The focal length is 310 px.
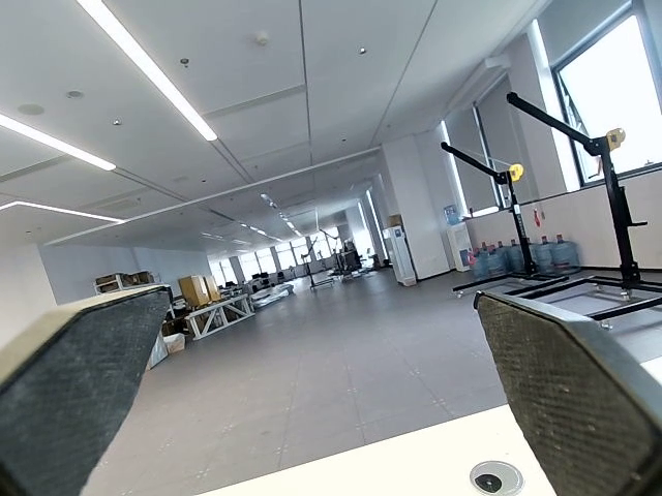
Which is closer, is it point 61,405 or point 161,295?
point 61,405

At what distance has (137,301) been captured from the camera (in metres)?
0.080

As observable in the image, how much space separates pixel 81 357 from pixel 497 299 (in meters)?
0.098

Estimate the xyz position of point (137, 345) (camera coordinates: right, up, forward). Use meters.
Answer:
(-0.050, -0.019, 0.081)

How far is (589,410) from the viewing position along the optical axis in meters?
0.053

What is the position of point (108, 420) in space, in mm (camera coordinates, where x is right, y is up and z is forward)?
(-50, -33, 70)

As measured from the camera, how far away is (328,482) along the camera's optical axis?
0.453 metres

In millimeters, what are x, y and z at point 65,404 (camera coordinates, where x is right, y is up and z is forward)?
(-49, -25, 58)

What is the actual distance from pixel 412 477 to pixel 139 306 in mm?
457

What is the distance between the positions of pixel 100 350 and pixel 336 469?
1.635 ft

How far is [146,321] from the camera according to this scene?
8.5 centimetres

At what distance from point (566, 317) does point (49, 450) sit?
99 millimetres

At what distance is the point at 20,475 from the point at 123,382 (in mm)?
28

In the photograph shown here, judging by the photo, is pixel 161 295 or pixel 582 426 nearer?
pixel 582 426

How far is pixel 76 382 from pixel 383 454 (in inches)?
20.06

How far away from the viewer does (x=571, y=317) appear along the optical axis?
0.202 feet

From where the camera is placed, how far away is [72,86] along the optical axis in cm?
228.7

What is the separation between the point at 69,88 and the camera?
2301 millimetres

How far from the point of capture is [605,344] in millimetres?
54

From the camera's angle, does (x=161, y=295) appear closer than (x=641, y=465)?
No

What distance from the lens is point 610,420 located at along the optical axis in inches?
1.88
